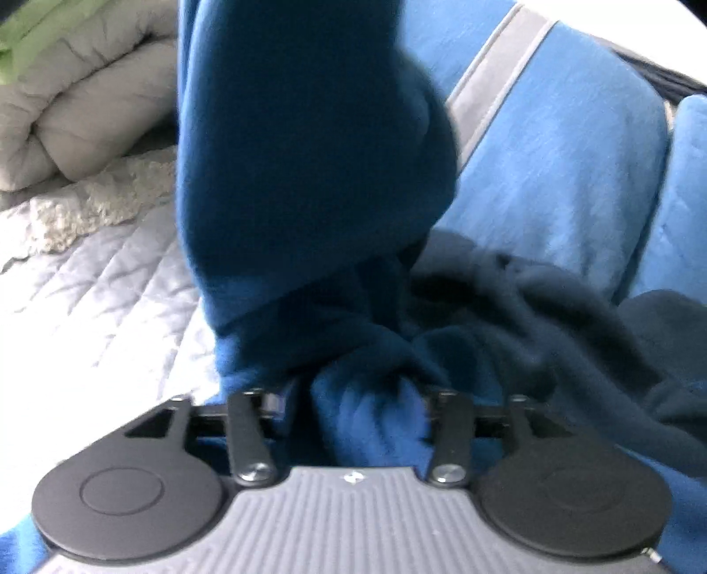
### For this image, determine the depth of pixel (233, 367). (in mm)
about 103 mm

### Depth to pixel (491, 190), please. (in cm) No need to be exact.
about 25 cm

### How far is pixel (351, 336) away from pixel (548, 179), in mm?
about 222 mm

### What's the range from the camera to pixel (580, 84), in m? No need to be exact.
about 0.19 m

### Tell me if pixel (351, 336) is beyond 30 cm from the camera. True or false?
false

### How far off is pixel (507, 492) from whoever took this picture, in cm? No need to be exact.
about 5 cm

